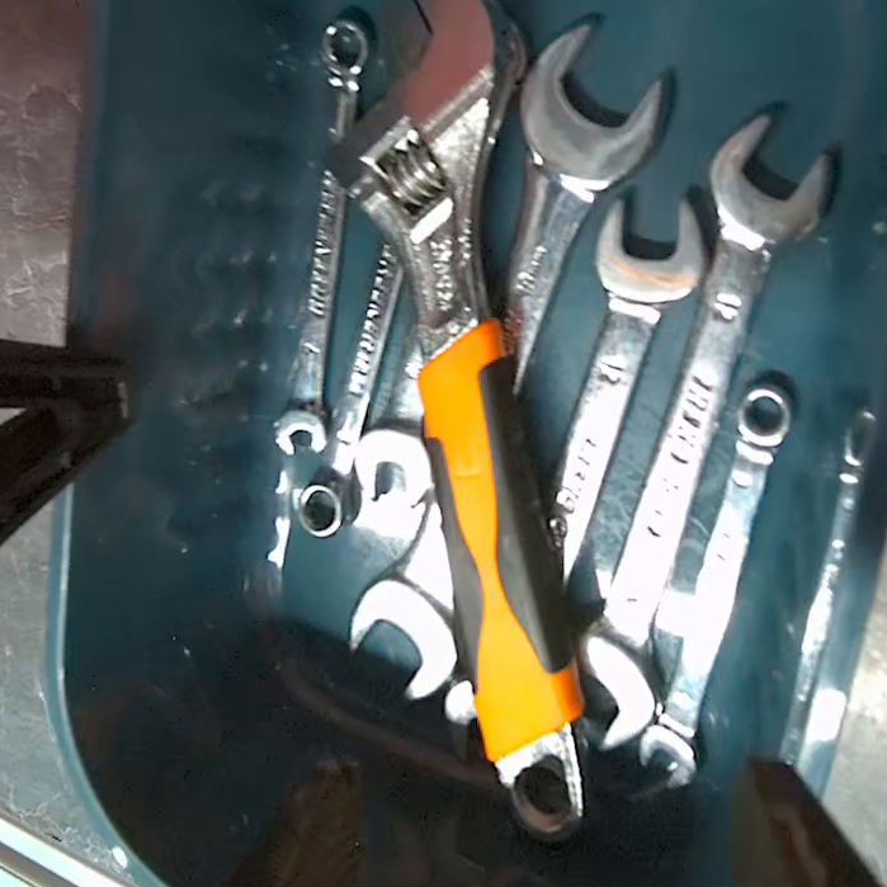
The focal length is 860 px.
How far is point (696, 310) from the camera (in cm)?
20.6
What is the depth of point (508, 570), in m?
0.213
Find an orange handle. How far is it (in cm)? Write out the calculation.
Location: (512, 595)
Endpoints: (457, 340), (537, 740)
Span in the image = √((537 − 457)² + (740 − 340)²) = 408 px
Physical span ≈ 9.6 cm
Distance from the camera = focal length × physical span / span in the image = 860 × 9.6 / 408 = 20.2 cm
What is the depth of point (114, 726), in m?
0.207
